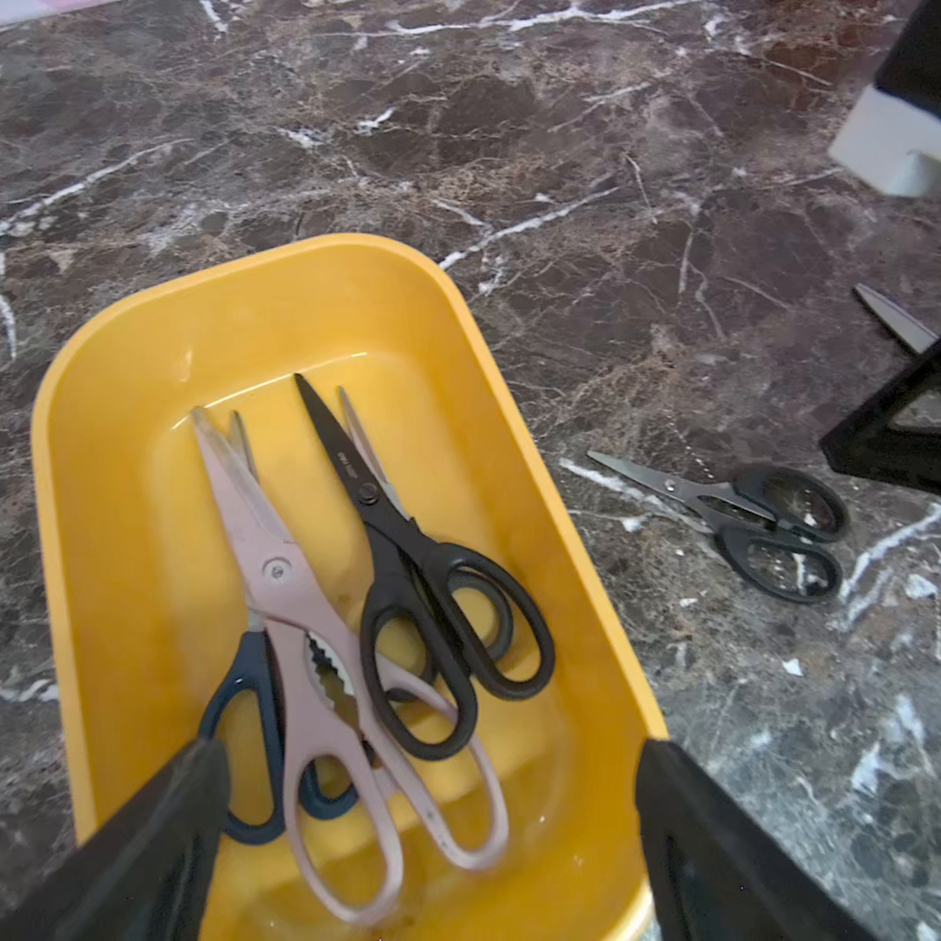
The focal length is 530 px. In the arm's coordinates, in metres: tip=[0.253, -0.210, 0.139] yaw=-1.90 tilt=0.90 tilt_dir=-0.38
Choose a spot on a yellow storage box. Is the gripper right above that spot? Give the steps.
Yellow storage box: pixel (52, 489)
Going straight down, the gripper lands at: (415, 745)
Offset right in the image: about -0.122 m
Offset up in the image: about 0.073 m
Image right, in the arm's axes = (cos(yaw), sin(yaw)) = (cos(-1.90), sin(-1.90)) = (-0.323, -0.946)
Image up, in the arm's axes = (-sin(yaw), cos(yaw)) = (0.946, -0.323)
Move = offset right * image right + offset up * image up = -0.122 * (-0.323, -0.946) + 0.073 * (0.946, -0.323) = (0.108, 0.092) m
Goal = tip + move = (0.253, -0.210) + (0.108, 0.092) = (0.361, -0.118) m
Length of the move = sqrt(0.108^2 + 0.092^2) = 0.142 m
Lined up (within 0.02 m)? 0.142 >= 0.02, so no
